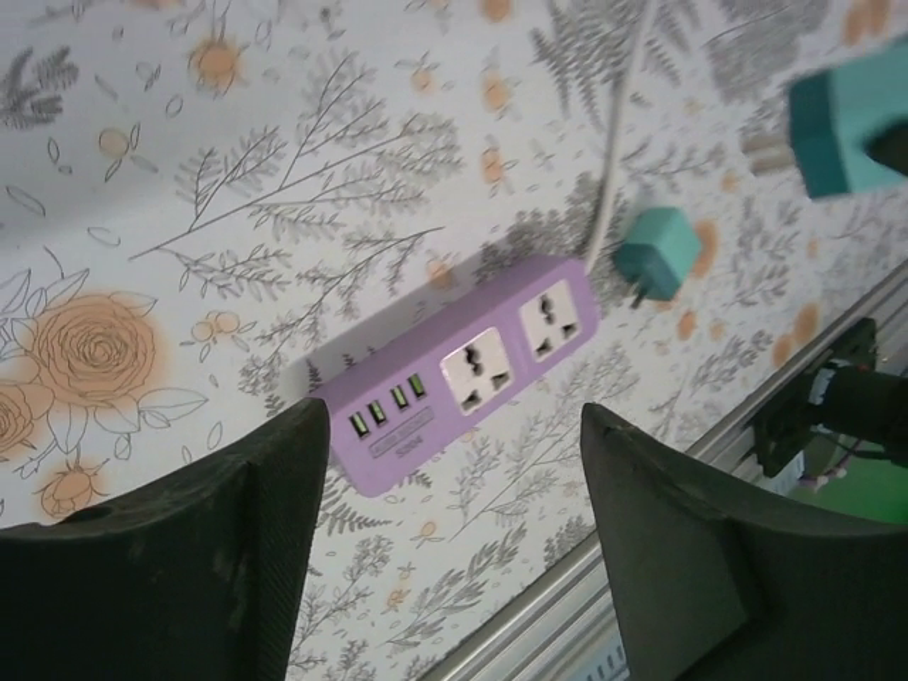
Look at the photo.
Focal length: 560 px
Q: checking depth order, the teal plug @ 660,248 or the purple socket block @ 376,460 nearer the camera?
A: the purple socket block
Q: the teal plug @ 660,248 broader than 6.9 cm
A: no
